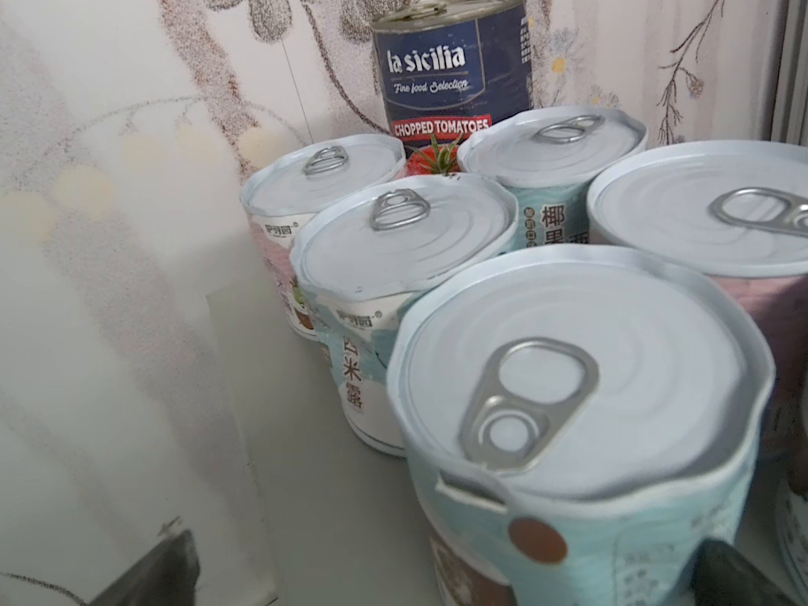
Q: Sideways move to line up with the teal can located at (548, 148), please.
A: right 0.044 m
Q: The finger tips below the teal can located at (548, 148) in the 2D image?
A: yes
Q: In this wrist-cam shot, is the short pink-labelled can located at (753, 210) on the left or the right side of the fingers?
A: right
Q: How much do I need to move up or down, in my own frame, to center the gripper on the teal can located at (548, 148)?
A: up 0.039 m
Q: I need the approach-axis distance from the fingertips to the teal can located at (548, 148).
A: 0.134 m
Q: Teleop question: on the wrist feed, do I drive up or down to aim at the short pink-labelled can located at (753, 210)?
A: up
